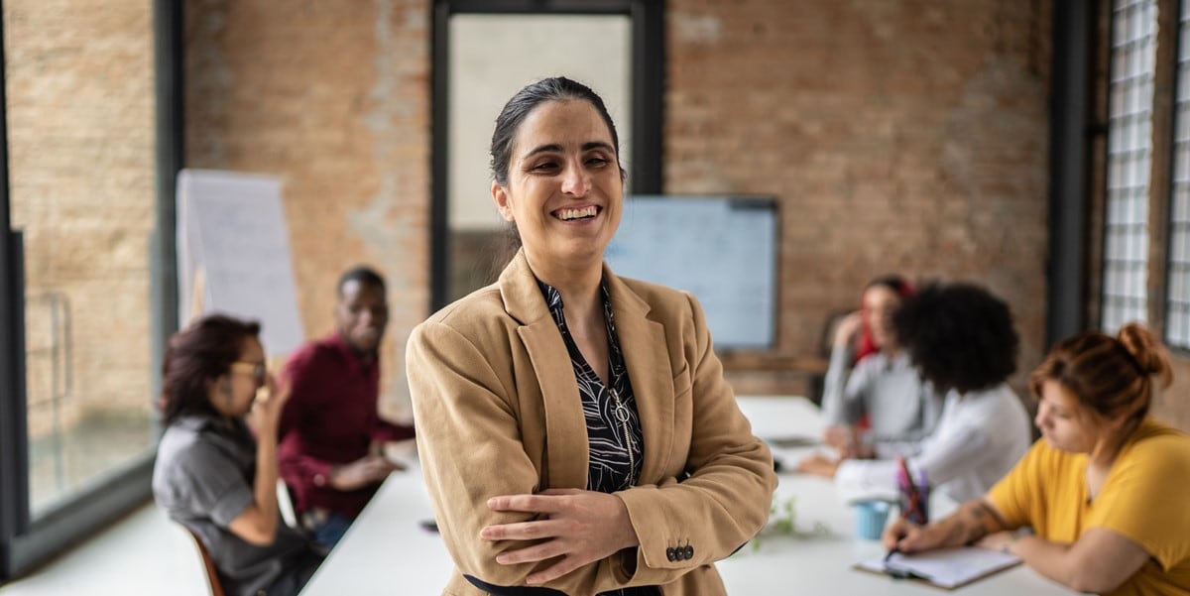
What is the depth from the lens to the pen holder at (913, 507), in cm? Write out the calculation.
Opposite edges: (913, 484), (913, 524)
True size across the view: about 9.5 cm
Apparent size = 524 - 484 = 40 px
Focal length: about 1000 px
Distance = focal length * true size / apparent size = 1000 * 9.5 / 40 = 237.5 cm
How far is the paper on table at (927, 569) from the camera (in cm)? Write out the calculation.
Opposite edges: (856, 570), (1017, 558)
True size across the view: about 35.3 cm
Apparent size = sqrt((1017 - 856)^2 + (570 - 558)^2) = 161 px
Distance = focal length * true size / apparent size = 1000 * 35.3 / 161 = 219.3 cm
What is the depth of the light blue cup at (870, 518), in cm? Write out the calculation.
Opposite edges: (852, 506), (893, 506)
True size across the view: about 9.9 cm
Apparent size = 893 - 852 = 41 px
Distance = focal length * true size / apparent size = 1000 * 9.9 / 41 = 241.5 cm
